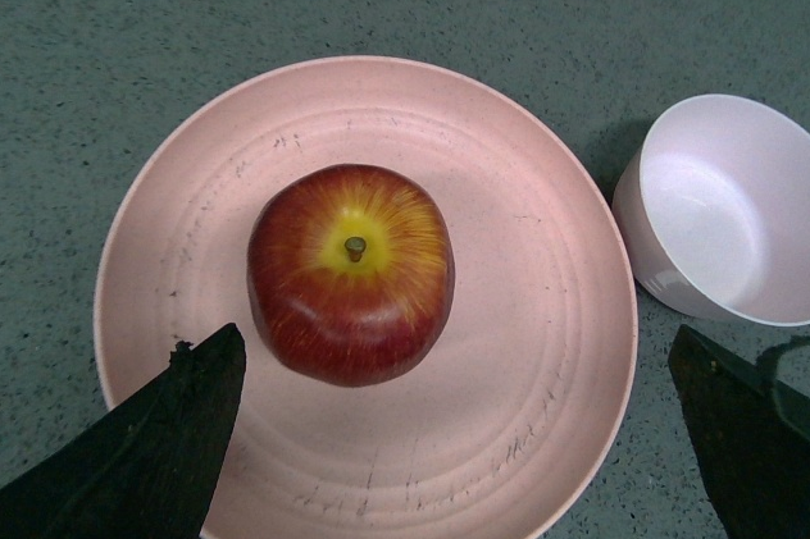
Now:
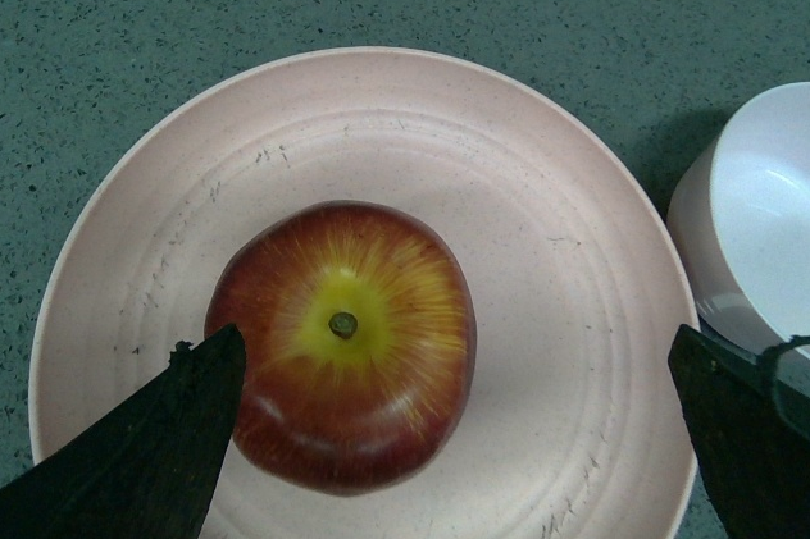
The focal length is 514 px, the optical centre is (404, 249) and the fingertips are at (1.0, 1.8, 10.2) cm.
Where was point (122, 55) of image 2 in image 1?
[163, 59]
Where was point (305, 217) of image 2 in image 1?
[326, 171]
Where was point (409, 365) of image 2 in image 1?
[405, 274]
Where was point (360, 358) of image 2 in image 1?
[367, 270]
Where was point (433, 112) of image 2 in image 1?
[421, 111]
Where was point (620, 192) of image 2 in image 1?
[572, 178]
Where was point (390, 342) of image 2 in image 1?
[390, 258]
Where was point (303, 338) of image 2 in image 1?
[324, 256]
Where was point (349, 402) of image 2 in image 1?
[359, 299]
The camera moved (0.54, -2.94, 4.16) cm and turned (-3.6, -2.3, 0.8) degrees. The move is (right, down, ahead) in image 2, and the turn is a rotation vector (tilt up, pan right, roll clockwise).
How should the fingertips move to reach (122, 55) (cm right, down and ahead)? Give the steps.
In image 1: (163, 59)
Lens distortion: small
With the camera's turn undone = (163, 59) rotated by (3.6, 2.3, -0.8) degrees = (179, 29)
Parallax in x = 179 − 122 = 57 px
Pixels from centre = 179 − 404 = -225 px
Depth = (focal length × move right − pixels from centre × move ahead) / parallax = (514 × 0.54 − (-225) × 4.16) / 57 = (277.56 − (-936)) / 57 = 1213.56 / 57 = 21.3 cm
Right of the camera ≈ -11.9 cm
Down from the camera ≈ -8.1 cm
From the fingertips = (right, down, depth) − fingertips = (-11.9, -8.1, 21.3) − (1.0, 1.8, 10.2) = (-12.9, -9.9, 11.1) cm
If I closed now, would that point be between the fingertips? no
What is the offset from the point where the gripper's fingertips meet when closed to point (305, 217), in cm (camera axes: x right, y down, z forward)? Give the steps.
In image 1: (326, 171)
Lens distortion: small
With the camera's turn undone = (326, 171) rotated by (3.6, 2.3, -0.8) degrees = (345, 139)
Parallax in y = 139 − 217 = -78 px
Pixels from centre = 139 − 249 = -110 px
Depth = (focal length × move down − pixels from centre × move ahead) / parallax = (514 × (-2.94) − (-110) × 4.16) / (-78) = (-1511.16 − (-457.6)) / (-78) = -1053.56 / (-78) = 13.5 cm
Right of the camera = (x − centre x) × depth / focal length = (305 − 404) × 13.5 / 514 = -2.6 cm
Down from the camera = (y − centre y) × depth / focal length = (217 − 249) × 13.5 / 514 = -0.8 cm
From the fingertips = (right, down, depth) − fingertips = (-2.6, -0.8, 13.5) − (1.0, 1.8, 10.2) = (-3.6, -2.6, 3.3) cm
If I closed now, would that point be between the fingertips? no
